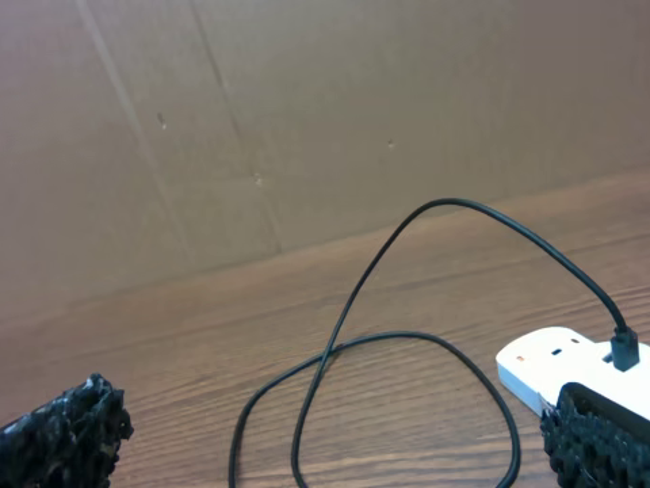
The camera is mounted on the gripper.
Looking at the image, does the connector sit to the right of the end effector?
A. Yes B. No
A
If the end effector travels 8 centimetres straight along where it's pointed, does it stop short of the connector?
A. Yes B. No
A
